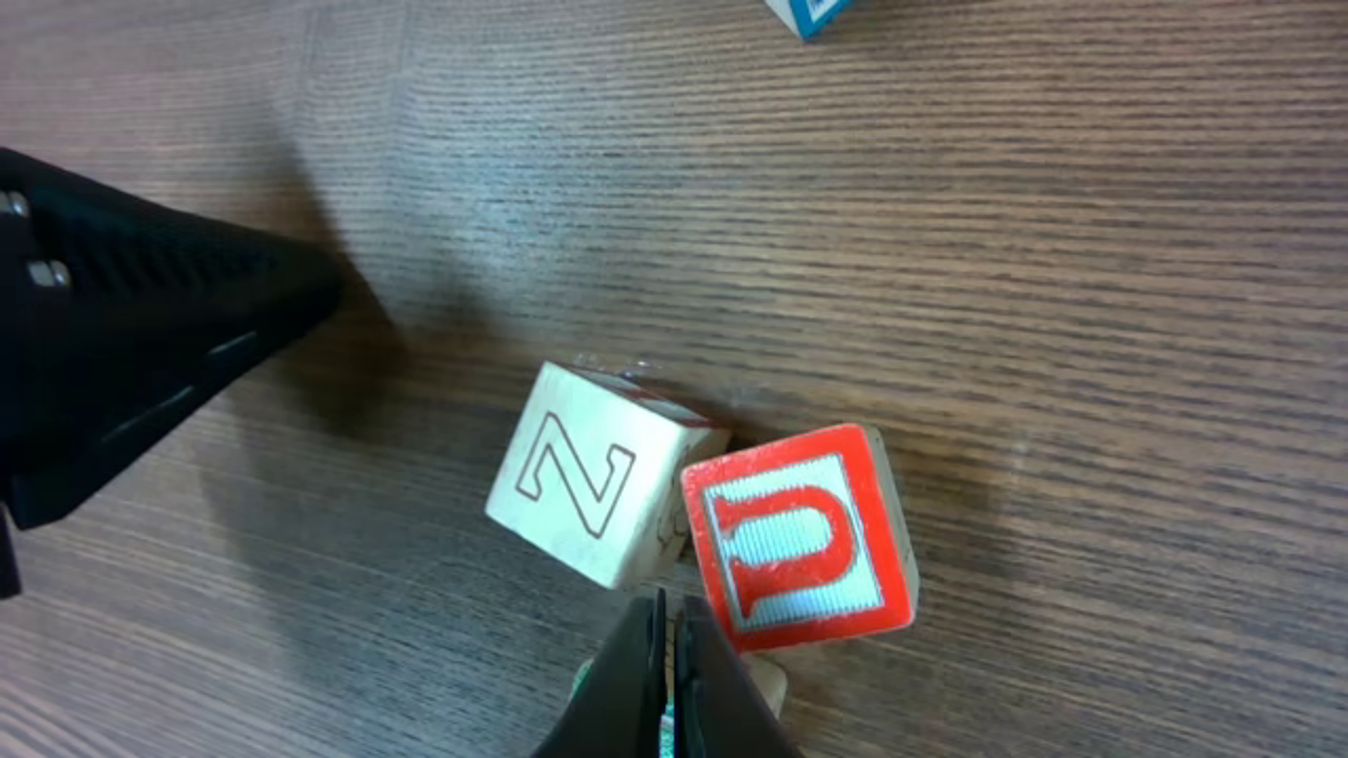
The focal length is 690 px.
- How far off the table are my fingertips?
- ~4.2 centimeters
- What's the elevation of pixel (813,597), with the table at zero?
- ~3.0 centimeters
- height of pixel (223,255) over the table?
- ~2.8 centimeters
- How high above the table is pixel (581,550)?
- ~3.0 centimeters
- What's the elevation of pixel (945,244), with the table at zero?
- ~0.0 centimeters
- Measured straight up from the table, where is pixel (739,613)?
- ~3.0 centimeters
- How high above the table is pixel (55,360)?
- ~6.7 centimeters
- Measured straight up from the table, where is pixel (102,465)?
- ~4.8 centimeters
